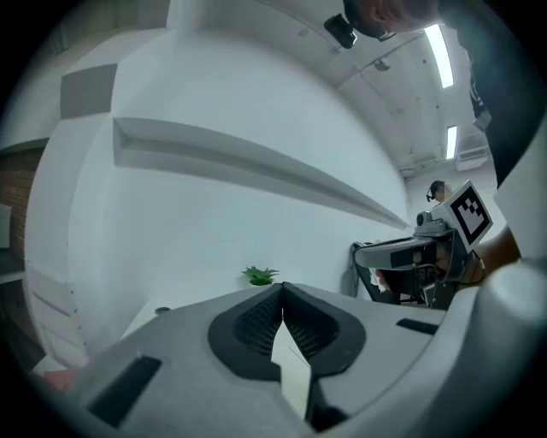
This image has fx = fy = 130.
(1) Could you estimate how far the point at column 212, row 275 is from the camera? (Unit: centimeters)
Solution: 53.5
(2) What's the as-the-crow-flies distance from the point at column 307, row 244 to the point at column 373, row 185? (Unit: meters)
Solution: 1.112
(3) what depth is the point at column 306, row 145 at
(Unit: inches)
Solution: 28.4
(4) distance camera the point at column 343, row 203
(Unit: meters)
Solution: 1.126
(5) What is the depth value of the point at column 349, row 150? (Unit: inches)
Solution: 41.4
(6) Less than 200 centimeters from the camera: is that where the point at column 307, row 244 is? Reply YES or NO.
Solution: YES
